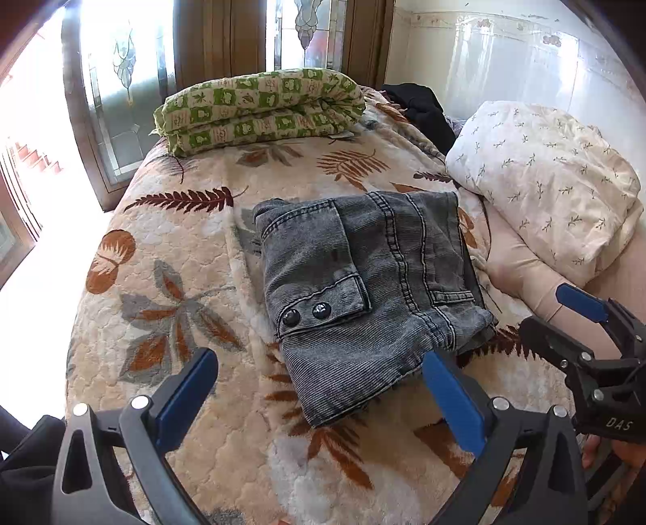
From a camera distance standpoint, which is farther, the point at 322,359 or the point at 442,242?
the point at 442,242

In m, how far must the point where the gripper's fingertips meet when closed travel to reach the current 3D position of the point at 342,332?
0.048

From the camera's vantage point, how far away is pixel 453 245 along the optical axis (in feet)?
0.791

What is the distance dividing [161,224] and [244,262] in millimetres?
161

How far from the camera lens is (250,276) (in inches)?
10.14

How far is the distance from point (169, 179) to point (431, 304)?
0.465 metres

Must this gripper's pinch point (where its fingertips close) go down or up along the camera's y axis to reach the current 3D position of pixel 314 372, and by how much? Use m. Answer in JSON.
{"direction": "down", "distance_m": 0.029}

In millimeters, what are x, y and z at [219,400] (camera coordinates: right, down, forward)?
(-83, 101, 176)

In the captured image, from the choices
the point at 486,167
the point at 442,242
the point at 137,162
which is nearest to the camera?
the point at 442,242

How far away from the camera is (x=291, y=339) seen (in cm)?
17.9

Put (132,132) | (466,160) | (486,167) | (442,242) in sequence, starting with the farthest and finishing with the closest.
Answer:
(132,132) > (466,160) > (486,167) > (442,242)

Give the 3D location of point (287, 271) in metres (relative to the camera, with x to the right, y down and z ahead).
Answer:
(-0.027, -0.004, 0.205)

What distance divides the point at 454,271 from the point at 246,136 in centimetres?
46.9

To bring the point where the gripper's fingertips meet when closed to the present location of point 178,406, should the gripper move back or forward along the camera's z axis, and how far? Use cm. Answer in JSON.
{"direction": "back", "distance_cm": 6.0}

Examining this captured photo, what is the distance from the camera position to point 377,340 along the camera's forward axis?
0.563 feet

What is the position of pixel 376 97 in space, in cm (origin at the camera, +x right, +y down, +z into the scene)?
(17.3, -54.8, 59.8)

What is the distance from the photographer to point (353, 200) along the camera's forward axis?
226mm

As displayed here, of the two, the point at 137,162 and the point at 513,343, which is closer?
the point at 513,343

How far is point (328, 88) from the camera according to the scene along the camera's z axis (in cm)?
42.9

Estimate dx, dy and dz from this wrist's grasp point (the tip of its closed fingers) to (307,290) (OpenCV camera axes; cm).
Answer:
(-1.0, -2.4, 6.8)

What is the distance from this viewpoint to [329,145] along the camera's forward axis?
493 mm

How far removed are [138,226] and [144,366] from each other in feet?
0.753

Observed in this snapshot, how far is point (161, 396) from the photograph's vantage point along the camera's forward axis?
0.069 meters

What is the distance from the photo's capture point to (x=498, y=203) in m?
0.328

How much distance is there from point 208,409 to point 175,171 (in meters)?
0.433

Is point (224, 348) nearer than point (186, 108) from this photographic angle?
Yes

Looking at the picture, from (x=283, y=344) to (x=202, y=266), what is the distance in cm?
14.5
